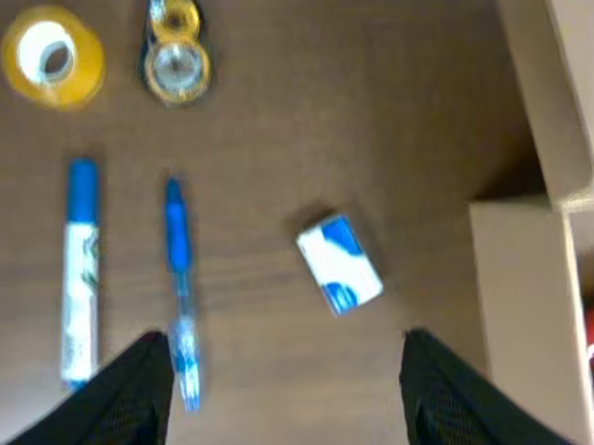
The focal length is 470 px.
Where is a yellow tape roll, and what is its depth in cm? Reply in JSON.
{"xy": [53, 65], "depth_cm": 29.2}
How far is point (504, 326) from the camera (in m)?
0.262
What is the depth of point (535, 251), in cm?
21.4
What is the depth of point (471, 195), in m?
0.295
